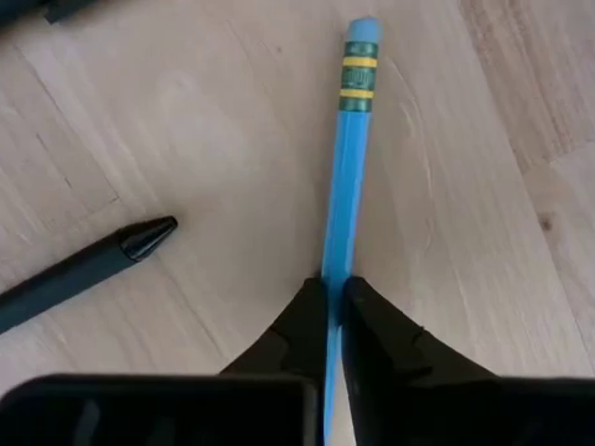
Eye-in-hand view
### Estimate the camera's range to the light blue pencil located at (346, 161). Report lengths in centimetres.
9.5 centimetres

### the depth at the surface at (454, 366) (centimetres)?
6.0 centimetres

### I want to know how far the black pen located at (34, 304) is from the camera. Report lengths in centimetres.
10.7 centimetres

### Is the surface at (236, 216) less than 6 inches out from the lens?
yes

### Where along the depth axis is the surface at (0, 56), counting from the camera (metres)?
0.095 metres

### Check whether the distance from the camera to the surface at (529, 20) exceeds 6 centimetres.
yes

